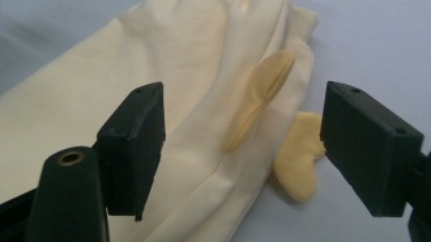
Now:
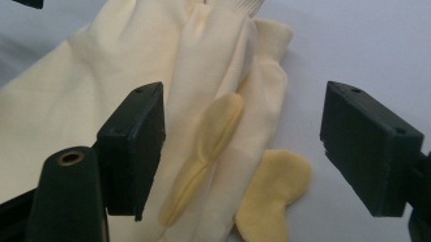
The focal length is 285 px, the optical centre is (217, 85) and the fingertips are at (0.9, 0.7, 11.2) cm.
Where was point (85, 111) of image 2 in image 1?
[139, 75]
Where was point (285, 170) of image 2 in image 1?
[314, 130]
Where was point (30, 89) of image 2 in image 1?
[87, 56]
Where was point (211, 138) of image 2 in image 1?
[265, 83]
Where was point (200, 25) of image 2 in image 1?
[245, 4]
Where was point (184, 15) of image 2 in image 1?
out of view
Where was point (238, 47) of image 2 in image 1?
[280, 21]
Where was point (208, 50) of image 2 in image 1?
[254, 22]
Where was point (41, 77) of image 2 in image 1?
[96, 47]
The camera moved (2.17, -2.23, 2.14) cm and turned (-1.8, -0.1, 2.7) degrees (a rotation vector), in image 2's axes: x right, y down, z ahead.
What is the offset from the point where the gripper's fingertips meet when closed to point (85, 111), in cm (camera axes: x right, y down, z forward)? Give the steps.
In image 1: (139, 75)
Lens distortion: small
Without the rotation = (139, 75) rotated by (1.8, 0.1, -2.7) degrees = (139, 70)
Disparity in x = 139 - 85 = 54 px
Pixels from centre = 139 - 217 = -78 px
Depth = (focal length · move right - pixels from centre · move ahead) / disparity = (285 · 2.17 - (-78) · 2.14) / 54 = (618.45 - (-166.92)) / 54 = 785.37 / 54 = 14.5 cm
Right of the camera = (x - centre x) · depth / focal length = (85 - 217) · 14.5 / 285 = -6.7 cm
Down from the camera = (y - centre y) · depth / focal length = (111 - 85) · 14.5 / 285 = 1.3 cm
Offset = (right, down, depth) - fingertips = (-6.7, 1.3, 14.5) - (0.9, 0.7, 11.2) = (-7.6, 0.6, 3.3) cm
Between the fingers? no
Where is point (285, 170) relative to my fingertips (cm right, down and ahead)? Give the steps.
In image 1: (314, 130)
Lens distortion: small
Without the rotation = (314, 130) rotated by (1.8, 0.1, -2.7) degrees = (316, 116)
Disparity in y = 116 - 170 = -54 px
Pixels from centre = 116 - 85 = 31 px
Depth = (focal length · move down - pixels from centre · move ahead) / disparity = (285 · (-2.23) - 31 · 2.14) / (-54) = (-635.55 - 66.34) / (-54) = -701.89 / (-54) = 13.0 cm
Right of the camera = (x - centre x) · depth / focal length = (285 - 217) · 13.0 / 285 = 3.1 cm
Down from the camera = (y - centre y) · depth / focal length = (170 - 85) · 13.0 / 285 = 3.9 cm
Offset = (right, down, depth) - fingertips = (3.1, 3.9, 13.0) - (0.9, 0.7, 11.2) = (2.2, 3.2, 1.8) cm
Between the fingers? no
